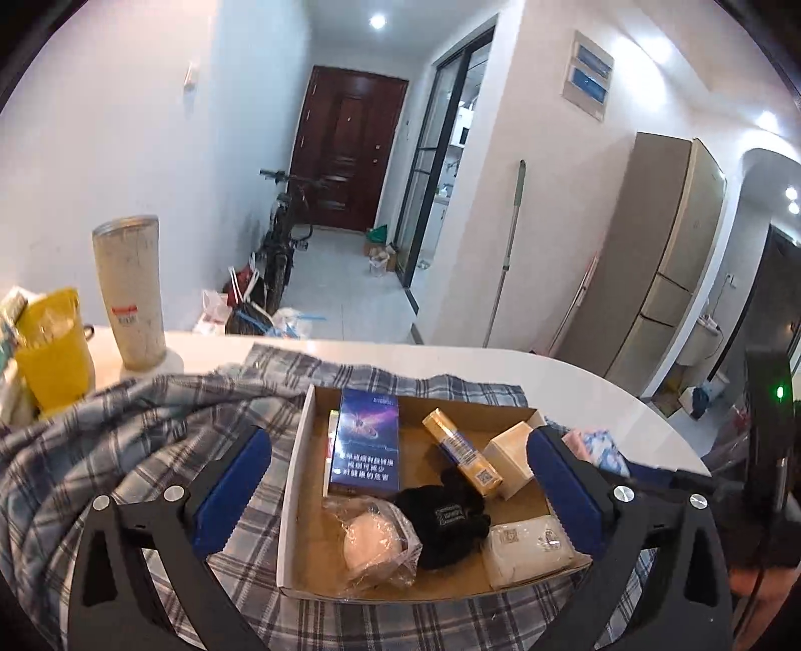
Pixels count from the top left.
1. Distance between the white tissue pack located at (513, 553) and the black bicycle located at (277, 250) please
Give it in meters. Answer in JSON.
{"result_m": 1.811}
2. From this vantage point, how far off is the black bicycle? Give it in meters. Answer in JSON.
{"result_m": 1.652}
